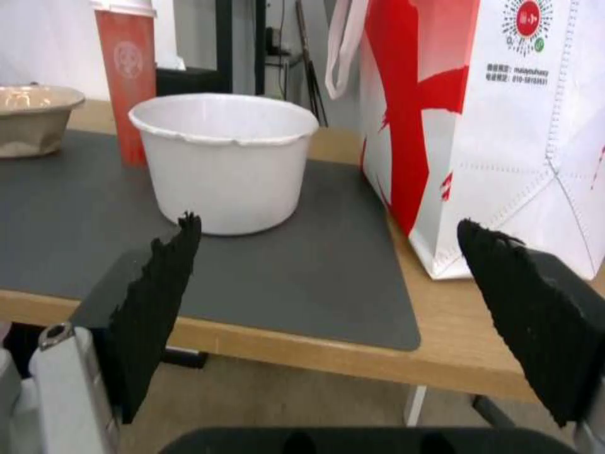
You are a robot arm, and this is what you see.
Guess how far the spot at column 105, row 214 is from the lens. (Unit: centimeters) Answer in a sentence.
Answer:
In this image, the depth of the spot at column 105, row 214 is roughly 37.0 cm.
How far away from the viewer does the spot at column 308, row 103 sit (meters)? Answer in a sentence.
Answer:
From the lens, the spot at column 308, row 103 is about 2.967 m away.
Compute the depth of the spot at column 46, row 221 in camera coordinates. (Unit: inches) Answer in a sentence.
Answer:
From where the picture was taken, the spot at column 46, row 221 is about 13.7 in away.
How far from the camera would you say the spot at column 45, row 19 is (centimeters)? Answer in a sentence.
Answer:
The z-distance from the camera to the spot at column 45, row 19 is 85.4 cm.
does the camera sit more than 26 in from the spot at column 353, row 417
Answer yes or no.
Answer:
yes
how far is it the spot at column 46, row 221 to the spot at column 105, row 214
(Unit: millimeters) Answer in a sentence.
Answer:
distance from the spot at column 46, row 221 to the spot at column 105, row 214 is roughly 58 mm
